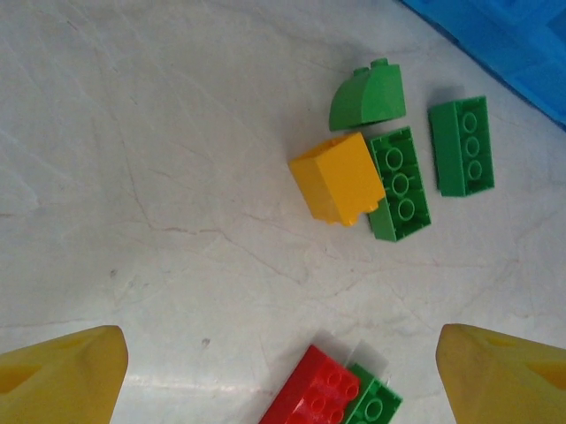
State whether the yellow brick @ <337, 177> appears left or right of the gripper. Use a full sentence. Horizontally, the yellow brick @ <337, 177> is offset from the gripper to the right.
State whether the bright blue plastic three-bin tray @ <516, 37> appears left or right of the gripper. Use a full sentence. Horizontally, the bright blue plastic three-bin tray is offset from the gripper to the right.
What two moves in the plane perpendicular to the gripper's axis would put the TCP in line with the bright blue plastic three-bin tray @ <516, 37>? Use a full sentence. To line the gripper up with the bright blue plastic three-bin tray @ <516, 37> in its own frame, it should move 140 mm right and 77 mm up.
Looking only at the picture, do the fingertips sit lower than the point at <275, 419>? No.
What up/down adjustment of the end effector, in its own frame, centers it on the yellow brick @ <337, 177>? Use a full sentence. According to the wrist camera, the yellow brick @ <337, 177> sits relative to the claw's center line at 11 mm up.
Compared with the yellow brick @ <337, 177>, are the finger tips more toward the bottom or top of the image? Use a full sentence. The finger tips are nearer the bottom of the image than the yellow brick @ <337, 177>.
